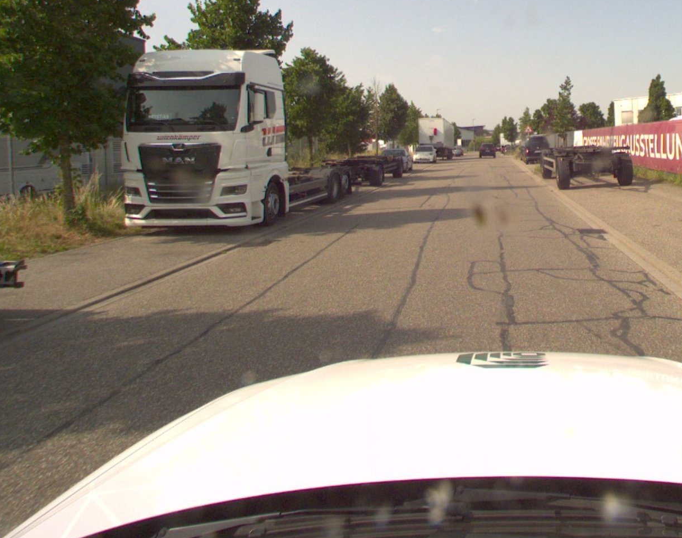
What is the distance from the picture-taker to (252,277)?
7.80m

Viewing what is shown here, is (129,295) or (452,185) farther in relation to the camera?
(452,185)

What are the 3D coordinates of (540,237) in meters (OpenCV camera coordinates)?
(3.29, -0.42, 8.68)

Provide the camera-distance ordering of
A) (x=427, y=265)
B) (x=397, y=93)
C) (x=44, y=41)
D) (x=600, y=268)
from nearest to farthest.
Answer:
(x=600, y=268)
(x=427, y=265)
(x=44, y=41)
(x=397, y=93)

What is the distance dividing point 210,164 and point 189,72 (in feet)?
6.05

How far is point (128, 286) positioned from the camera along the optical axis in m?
8.06

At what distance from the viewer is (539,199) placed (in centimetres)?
1445

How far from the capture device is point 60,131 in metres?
11.2

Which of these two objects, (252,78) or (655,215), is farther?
(252,78)

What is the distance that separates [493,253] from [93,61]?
29.8 feet

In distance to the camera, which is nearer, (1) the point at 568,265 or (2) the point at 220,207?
(1) the point at 568,265

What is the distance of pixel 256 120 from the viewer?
11.2m

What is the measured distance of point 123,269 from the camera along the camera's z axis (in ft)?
29.8

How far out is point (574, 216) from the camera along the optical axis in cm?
1077

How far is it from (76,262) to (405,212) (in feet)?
21.3

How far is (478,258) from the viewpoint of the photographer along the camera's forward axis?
7481 millimetres

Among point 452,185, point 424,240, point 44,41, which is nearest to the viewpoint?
point 424,240

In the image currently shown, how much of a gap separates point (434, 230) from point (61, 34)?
7742mm

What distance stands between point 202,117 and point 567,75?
17948mm

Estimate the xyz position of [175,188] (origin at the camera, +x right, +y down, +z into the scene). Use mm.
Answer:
(-2987, -1580, 11526)

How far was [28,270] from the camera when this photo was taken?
22.0ft

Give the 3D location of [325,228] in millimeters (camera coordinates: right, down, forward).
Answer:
(-257, -835, 11886)

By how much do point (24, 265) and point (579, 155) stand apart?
14.1 m
